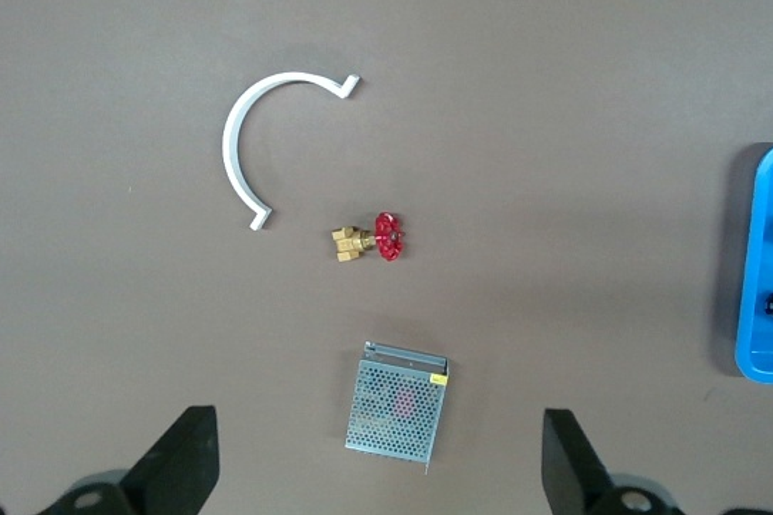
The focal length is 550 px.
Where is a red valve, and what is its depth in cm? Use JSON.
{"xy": [389, 238], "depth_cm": 57.8}
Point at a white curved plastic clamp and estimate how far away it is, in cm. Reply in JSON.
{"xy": [342, 90], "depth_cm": 57.1}
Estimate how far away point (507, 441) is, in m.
0.657
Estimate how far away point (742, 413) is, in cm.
64.0
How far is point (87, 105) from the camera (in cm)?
61.0
